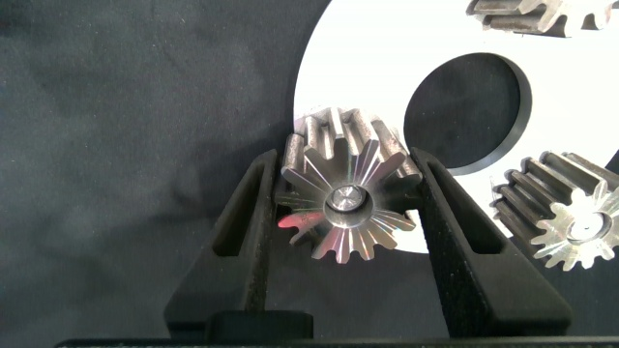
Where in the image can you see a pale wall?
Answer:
Pale wall not visible
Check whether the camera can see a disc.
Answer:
Yes
